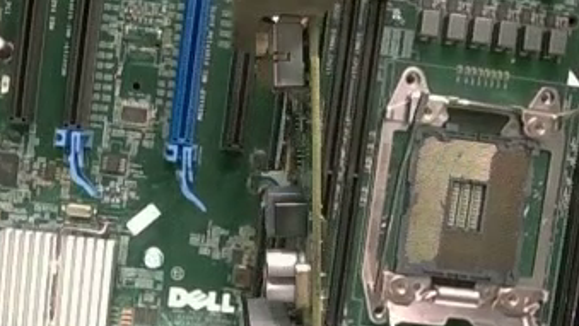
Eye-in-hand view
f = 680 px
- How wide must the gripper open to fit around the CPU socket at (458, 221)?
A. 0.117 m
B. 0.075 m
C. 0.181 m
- B
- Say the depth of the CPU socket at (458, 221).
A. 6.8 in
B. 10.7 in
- B
